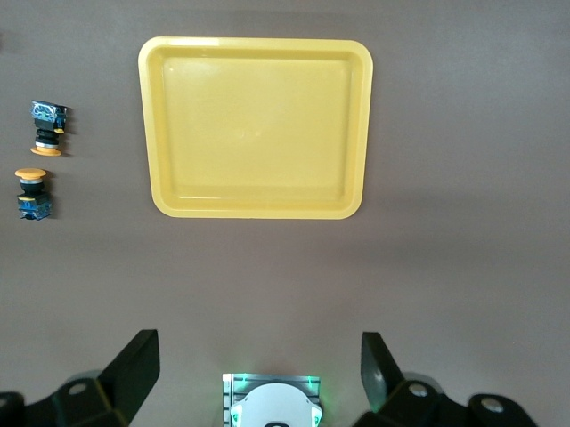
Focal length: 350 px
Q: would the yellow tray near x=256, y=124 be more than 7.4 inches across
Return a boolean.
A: true
